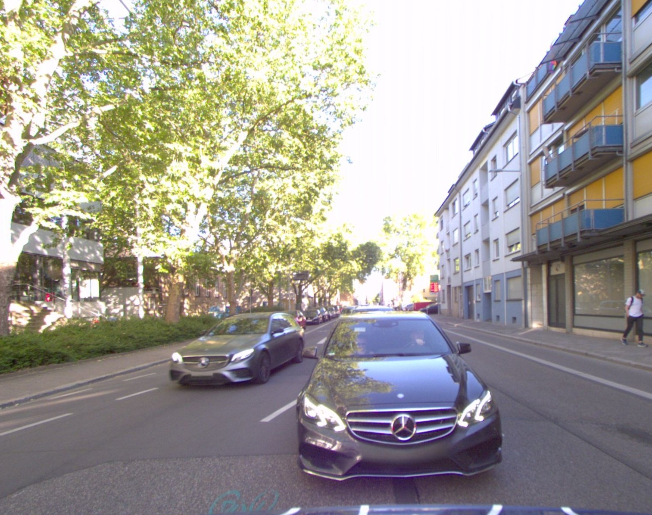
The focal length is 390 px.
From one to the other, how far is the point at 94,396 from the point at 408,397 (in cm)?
806

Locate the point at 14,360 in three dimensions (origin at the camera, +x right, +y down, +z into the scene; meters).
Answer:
(-7.53, 2.59, 10.21)

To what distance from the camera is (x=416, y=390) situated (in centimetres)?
343

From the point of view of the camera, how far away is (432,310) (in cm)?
5612

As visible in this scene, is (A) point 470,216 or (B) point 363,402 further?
(A) point 470,216

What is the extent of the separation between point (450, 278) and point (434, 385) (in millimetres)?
40212

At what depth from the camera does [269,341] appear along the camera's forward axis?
8.94 m

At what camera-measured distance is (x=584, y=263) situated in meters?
14.9

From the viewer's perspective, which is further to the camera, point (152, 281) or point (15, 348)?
point (152, 281)

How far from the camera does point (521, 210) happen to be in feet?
70.5

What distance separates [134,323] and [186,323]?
2901 millimetres

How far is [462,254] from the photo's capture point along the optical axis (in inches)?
1398

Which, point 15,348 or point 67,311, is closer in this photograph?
point 15,348

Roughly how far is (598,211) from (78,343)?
61.2 feet

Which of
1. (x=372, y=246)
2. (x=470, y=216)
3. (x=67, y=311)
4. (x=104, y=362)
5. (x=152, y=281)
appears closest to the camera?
(x=104, y=362)

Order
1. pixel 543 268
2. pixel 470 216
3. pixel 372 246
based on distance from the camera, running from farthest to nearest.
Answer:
pixel 372 246 > pixel 470 216 > pixel 543 268

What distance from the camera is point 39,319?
790 inches

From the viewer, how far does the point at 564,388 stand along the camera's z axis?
6.97 meters

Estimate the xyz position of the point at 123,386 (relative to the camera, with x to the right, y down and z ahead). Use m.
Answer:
(-4.80, 3.15, 9.66)

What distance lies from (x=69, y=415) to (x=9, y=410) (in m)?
1.54

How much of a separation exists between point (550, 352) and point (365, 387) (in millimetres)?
11415

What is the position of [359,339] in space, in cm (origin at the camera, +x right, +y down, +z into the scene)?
(46, 106, 490)

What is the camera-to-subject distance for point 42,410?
7645mm
